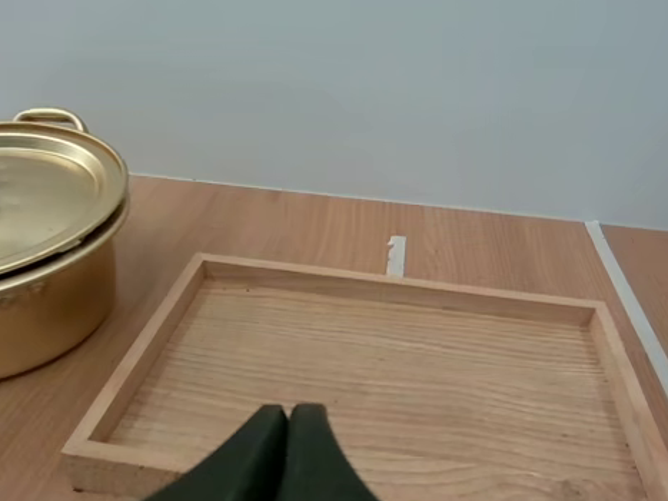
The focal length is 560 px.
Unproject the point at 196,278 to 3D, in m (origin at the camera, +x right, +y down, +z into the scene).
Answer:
(-0.086, 0.018, 0.350)

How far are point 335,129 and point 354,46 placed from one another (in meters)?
0.068

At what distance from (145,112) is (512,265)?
329mm

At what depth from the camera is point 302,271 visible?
13.81 inches

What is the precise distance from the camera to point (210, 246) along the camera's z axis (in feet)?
1.369

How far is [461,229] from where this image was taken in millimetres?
453

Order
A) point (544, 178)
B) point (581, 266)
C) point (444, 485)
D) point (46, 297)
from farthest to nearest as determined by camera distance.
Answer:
point (544, 178) > point (581, 266) > point (46, 297) > point (444, 485)

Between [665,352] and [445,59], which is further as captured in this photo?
[445,59]

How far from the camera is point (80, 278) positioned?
0.962 ft

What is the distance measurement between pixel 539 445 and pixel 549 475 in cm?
1.7

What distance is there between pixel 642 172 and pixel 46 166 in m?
0.438

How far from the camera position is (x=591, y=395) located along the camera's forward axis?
0.944 feet

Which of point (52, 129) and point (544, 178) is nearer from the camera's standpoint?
point (52, 129)

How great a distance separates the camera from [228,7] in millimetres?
427

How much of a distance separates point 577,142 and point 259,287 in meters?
0.278

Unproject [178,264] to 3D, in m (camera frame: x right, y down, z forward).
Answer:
(-0.110, 0.010, 0.395)

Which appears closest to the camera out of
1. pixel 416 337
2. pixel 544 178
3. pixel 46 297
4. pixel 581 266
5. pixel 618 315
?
pixel 46 297

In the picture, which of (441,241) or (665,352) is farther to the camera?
(441,241)

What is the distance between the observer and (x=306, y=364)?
302 millimetres

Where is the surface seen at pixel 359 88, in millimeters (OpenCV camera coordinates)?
(21, -128, 444)

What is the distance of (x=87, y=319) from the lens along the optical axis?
318 millimetres

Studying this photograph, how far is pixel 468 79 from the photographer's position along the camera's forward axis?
0.427 m

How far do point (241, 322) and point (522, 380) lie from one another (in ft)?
0.539
